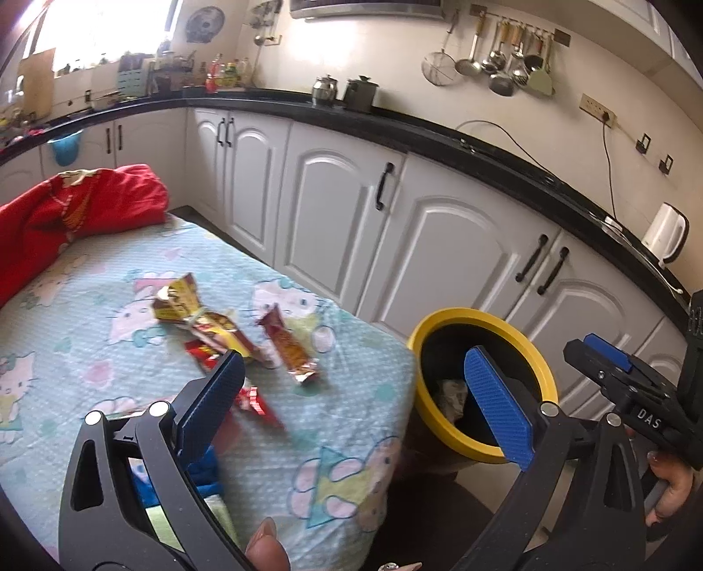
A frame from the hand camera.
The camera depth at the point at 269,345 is 25 centimeters.
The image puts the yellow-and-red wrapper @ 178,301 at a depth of 23 centimeters.
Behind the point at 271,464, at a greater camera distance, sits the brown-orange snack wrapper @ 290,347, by 8 centimeters.
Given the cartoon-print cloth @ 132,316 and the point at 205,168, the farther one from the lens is the point at 205,168.
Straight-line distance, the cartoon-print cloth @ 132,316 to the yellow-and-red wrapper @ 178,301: 7 centimeters.
